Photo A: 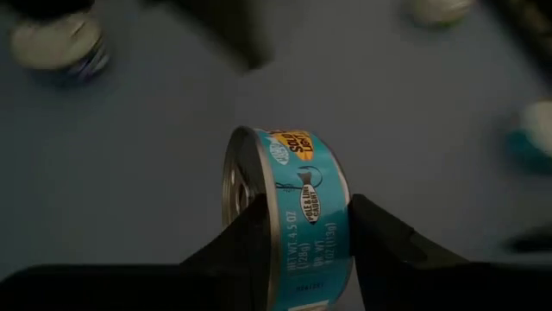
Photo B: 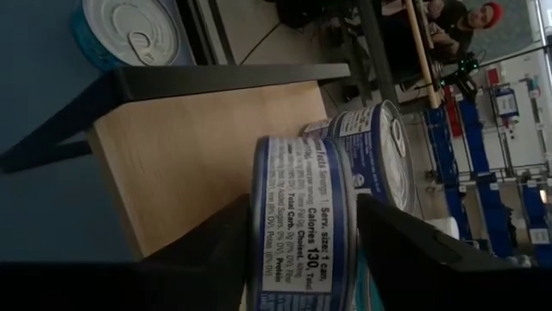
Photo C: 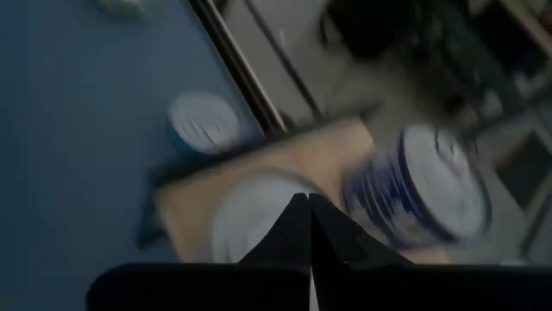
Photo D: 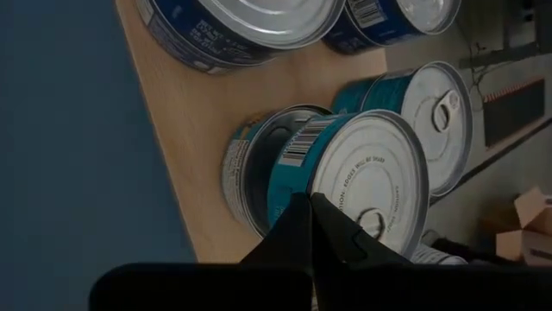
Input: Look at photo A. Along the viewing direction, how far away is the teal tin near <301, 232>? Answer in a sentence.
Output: The camera is separated from the teal tin near <301, 232> by 87 mm.
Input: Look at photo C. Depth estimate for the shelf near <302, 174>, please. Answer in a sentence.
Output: The camera is separated from the shelf near <302, 174> by 214 mm.
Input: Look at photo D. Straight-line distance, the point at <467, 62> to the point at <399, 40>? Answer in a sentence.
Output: Taking depth into account, the point at <467, 62> and the point at <399, 40> are 2542 mm apart.
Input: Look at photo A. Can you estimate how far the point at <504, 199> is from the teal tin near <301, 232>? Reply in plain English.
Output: Straight-line distance, the teal tin near <301, 232> to the point at <504, 199>: 322 mm.
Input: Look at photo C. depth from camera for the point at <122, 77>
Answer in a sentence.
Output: The image puts the point at <122, 77> at a depth of 340 mm.
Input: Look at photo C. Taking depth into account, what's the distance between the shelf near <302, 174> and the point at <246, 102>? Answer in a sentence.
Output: The 3D distance between the shelf near <302, 174> and the point at <246, 102> comes to 226 mm.
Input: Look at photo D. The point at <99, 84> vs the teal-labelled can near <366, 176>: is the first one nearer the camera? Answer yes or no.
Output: no
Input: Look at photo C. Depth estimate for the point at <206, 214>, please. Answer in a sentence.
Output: Relative to the camera, the point at <206, 214> sits at a depth of 167 mm.
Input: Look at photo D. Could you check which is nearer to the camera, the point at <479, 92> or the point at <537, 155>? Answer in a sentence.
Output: Checking the point at <479, 92> against the point at <537, 155>, the one with less depth is the point at <479, 92>.
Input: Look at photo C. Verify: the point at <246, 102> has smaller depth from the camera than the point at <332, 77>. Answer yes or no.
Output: yes
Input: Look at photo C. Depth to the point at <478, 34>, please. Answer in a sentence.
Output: The z-distance from the camera to the point at <478, 34> is 2025 mm.
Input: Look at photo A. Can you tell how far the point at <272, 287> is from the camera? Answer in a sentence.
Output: The z-distance from the camera to the point at <272, 287> is 86 mm.
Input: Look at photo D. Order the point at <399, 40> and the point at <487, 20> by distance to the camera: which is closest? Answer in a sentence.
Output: Comparing how far the point at <399, 40> and the point at <487, 20> are from the camera, the nearer is the point at <399, 40>.
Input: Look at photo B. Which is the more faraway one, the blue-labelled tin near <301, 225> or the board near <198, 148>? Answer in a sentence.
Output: As for the blue-labelled tin near <301, 225> and the board near <198, 148>, the farther away is the board.
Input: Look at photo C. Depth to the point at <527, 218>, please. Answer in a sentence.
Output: The point at <527, 218> appears at a camera distance of 2314 mm.
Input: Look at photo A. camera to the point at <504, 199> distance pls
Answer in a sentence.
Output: The point at <504, 199> appears at a camera distance of 302 mm.
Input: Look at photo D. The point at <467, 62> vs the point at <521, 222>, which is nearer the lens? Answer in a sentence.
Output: Between the point at <467, 62> and the point at <521, 222>, the lens is nearest to the point at <467, 62>.
